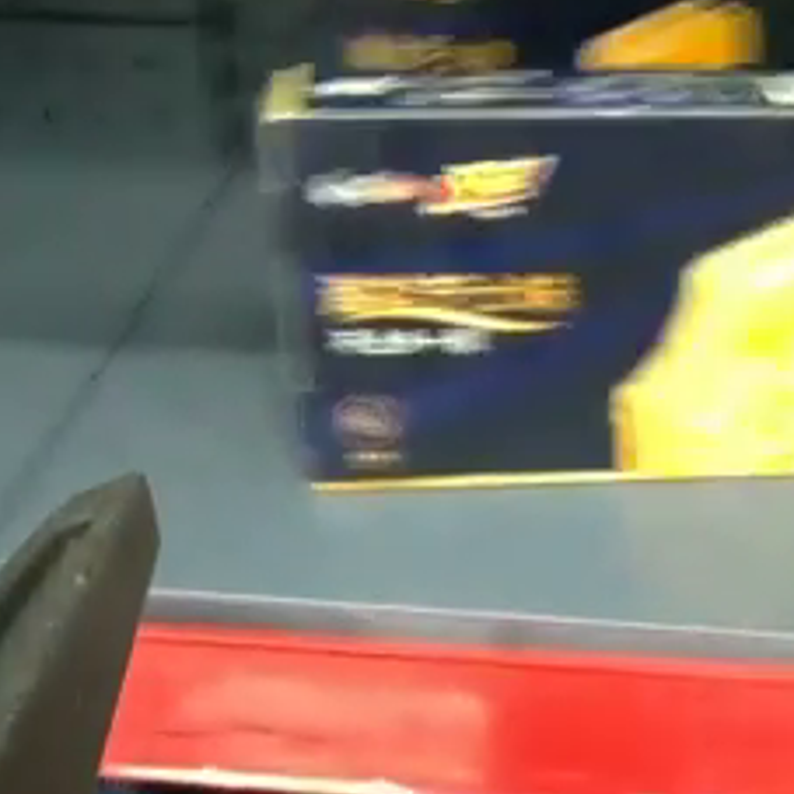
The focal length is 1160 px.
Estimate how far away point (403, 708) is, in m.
0.282
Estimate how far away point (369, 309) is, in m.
0.286
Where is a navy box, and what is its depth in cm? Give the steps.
Position in the image: (606, 260)
Endpoints: (620, 475), (622, 76)
Size in the image = sqrt((622 - 620)^2 + (475 - 76)^2) = 399 px
True size ≈ 10.6 cm
Distance from the camera = focal length * true size / size in the image = 1160 * 10.6 / 399 = 30.8 cm
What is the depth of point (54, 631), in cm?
9.7
